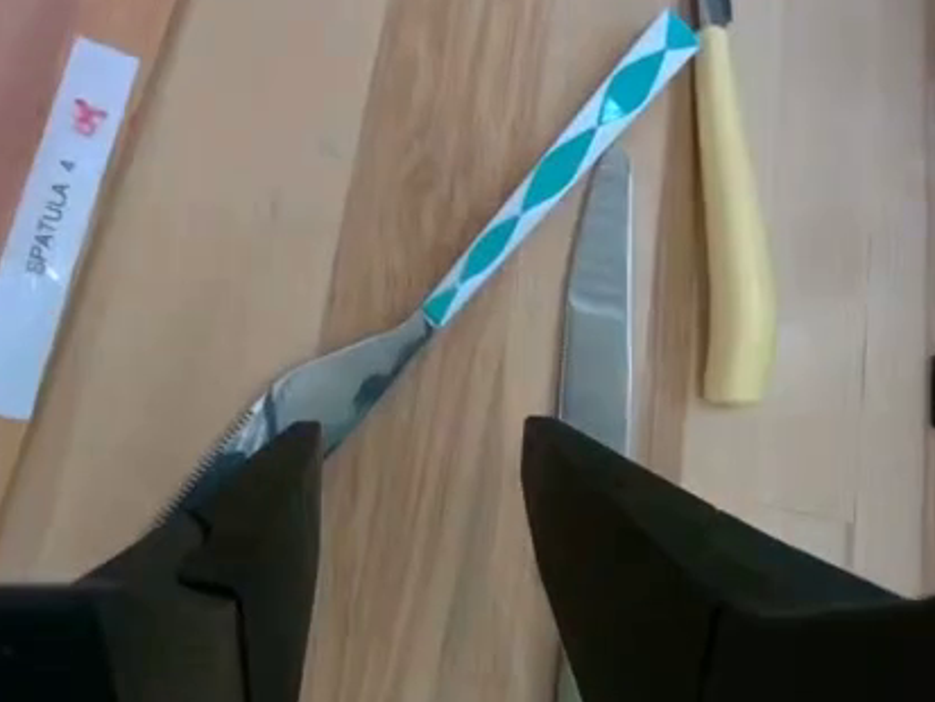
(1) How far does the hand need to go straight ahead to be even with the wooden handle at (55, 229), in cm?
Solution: 4.3cm
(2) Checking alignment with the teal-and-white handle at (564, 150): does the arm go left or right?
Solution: right
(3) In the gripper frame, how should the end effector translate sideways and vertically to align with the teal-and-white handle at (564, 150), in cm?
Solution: right: 4.1cm, then up: 3.4cm
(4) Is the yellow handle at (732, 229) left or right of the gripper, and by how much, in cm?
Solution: right: 9.4cm
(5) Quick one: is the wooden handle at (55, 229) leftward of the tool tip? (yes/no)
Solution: yes
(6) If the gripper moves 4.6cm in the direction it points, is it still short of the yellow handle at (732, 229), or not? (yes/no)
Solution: yes
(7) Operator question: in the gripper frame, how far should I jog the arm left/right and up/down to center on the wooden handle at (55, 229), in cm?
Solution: left: 7.0cm, then up: 2.4cm
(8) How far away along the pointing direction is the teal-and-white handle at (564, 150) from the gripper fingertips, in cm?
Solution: 9.5cm
